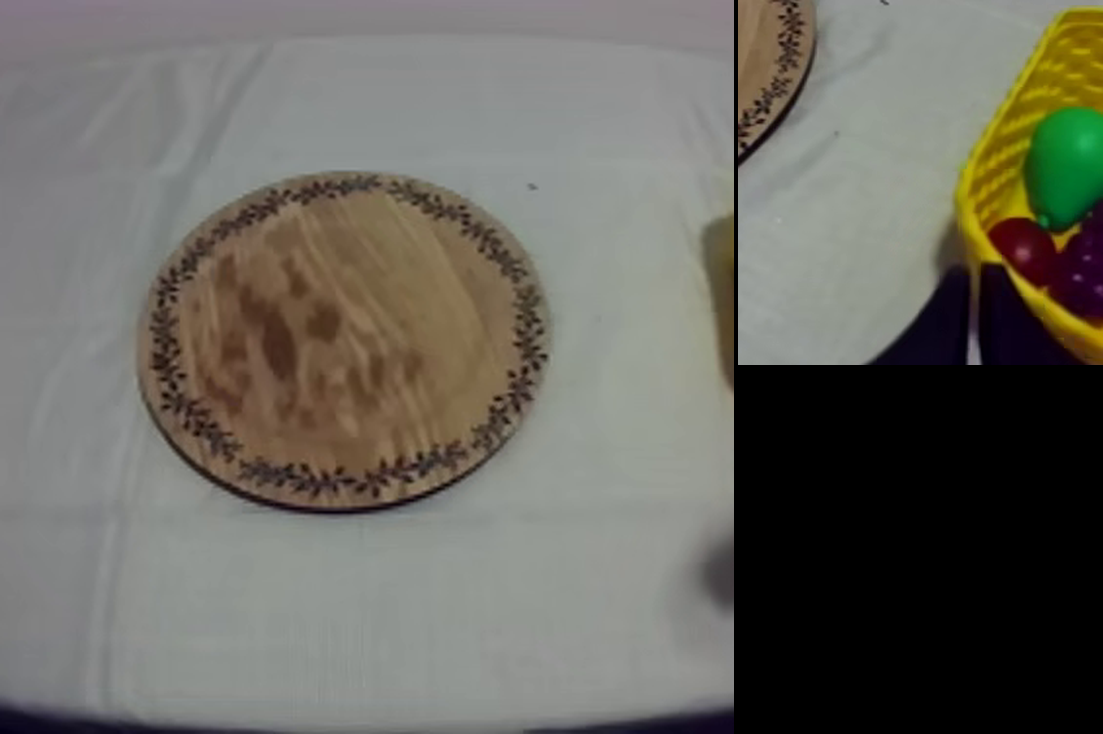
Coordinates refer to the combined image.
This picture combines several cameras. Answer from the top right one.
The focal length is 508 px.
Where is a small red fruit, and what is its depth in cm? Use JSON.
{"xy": [1022, 247], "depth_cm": 28.5}
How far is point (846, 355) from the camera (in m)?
0.265
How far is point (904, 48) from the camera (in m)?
0.398
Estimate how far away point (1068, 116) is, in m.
0.319
